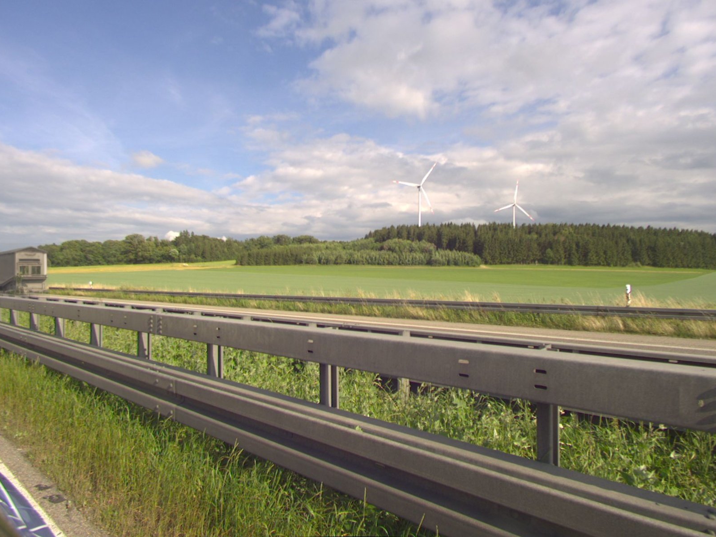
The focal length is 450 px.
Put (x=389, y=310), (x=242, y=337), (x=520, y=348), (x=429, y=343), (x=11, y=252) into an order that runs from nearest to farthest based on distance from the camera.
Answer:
(x=520, y=348)
(x=429, y=343)
(x=242, y=337)
(x=389, y=310)
(x=11, y=252)

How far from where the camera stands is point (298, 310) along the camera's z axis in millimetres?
22586

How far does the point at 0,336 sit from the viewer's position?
23.3 ft

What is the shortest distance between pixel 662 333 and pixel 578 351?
475 centimetres

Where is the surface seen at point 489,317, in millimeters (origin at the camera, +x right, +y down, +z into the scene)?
(4781, 1715, 16245)

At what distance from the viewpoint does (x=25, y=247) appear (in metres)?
40.4

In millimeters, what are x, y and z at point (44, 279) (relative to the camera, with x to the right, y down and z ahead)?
(-28884, 964, 41135)

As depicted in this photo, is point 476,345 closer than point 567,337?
Yes

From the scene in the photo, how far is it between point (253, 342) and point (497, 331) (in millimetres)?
7086

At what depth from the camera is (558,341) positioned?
11.2m

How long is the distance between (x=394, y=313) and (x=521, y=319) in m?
5.45

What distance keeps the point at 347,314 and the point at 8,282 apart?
3643 centimetres

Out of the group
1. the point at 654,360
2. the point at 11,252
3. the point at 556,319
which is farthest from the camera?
the point at 11,252

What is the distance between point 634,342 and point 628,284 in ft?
10.3

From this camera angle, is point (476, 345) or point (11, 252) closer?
point (476, 345)

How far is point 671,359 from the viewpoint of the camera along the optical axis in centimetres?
859

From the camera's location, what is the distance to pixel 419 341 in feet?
38.1

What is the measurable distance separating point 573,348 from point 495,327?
454 cm

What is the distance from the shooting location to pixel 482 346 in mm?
10626

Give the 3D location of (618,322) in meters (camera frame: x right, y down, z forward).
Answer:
(7.93, 1.60, 13.63)

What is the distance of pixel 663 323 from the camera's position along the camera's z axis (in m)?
12.7

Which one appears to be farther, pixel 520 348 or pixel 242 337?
pixel 242 337

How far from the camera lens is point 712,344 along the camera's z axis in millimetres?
10441
